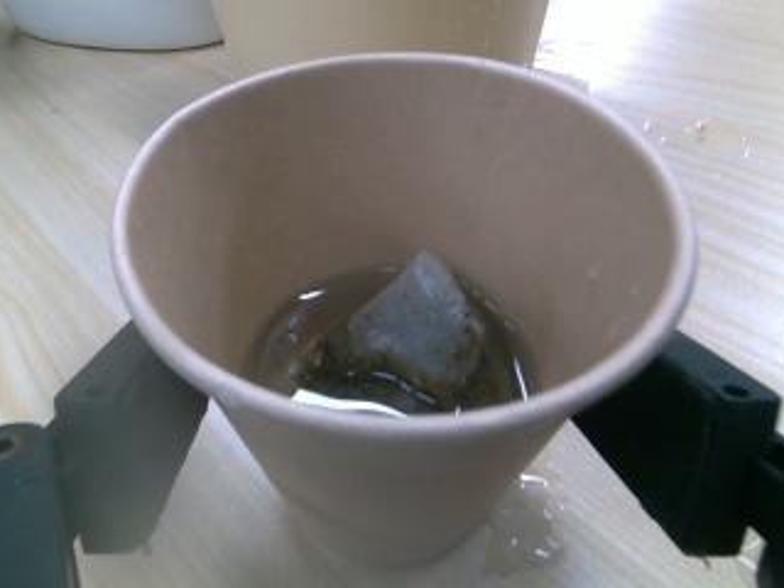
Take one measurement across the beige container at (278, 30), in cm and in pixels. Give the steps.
True span ≈ 12.3 cm
Edge pixels: (224, 35), (537, 35)
Apparent span = 537 - 224 = 313 px
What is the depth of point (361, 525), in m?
0.07
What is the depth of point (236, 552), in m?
0.12
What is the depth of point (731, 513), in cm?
6.7
